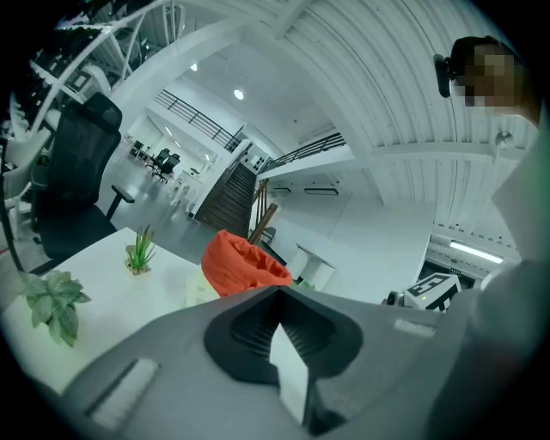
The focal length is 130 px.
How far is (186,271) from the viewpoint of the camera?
1.086ft

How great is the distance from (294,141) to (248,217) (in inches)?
161.48

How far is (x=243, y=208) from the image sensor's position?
3.752m

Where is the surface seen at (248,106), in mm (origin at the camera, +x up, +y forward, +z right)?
(4611, 4093, -1125)

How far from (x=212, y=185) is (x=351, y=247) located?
298.4cm

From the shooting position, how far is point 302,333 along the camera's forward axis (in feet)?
0.239

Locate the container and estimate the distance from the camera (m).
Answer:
(242,262), 0.180 m

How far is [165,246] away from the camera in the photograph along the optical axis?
1160 millimetres

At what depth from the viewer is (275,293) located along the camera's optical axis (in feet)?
0.320

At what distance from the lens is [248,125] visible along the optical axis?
194.29 inches

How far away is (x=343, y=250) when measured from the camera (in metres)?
2.376

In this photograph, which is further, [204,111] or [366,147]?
[204,111]

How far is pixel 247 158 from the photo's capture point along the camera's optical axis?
18.803 feet

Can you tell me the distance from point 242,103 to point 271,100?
4.130 ft

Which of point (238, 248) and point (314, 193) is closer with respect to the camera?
point (238, 248)

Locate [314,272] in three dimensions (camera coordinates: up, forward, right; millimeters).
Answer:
(-1050, 2480, 755)

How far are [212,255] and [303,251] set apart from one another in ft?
8.604

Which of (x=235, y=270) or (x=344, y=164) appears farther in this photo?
(x=344, y=164)
